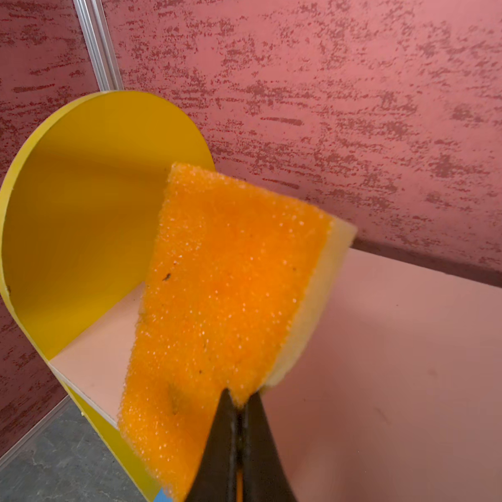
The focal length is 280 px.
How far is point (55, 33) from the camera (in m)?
0.467
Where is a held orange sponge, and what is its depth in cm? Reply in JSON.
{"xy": [229, 283], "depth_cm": 9.2}
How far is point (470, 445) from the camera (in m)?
0.130
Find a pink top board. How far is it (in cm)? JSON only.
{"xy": [446, 369], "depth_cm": 15.8}
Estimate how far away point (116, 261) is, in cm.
21.1
